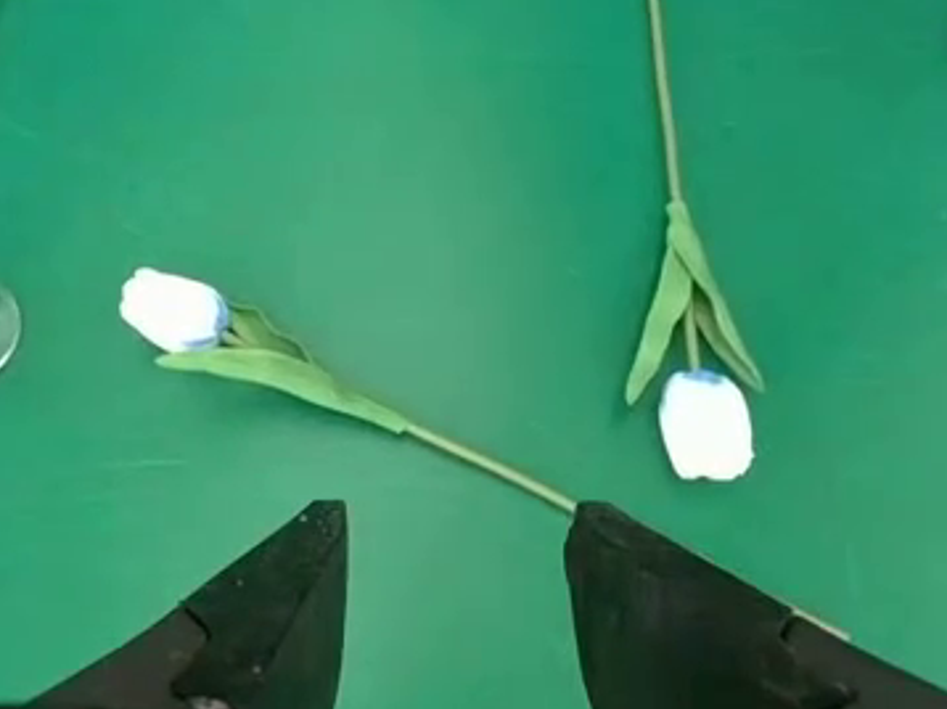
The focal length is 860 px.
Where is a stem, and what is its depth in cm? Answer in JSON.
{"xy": [424, 435], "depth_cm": 38.5}
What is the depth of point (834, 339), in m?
0.404
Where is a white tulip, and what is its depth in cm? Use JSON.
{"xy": [702, 408], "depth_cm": 36.8}
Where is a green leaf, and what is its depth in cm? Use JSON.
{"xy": [673, 294], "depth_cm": 40.2}
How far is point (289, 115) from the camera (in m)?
0.459
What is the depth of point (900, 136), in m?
0.446
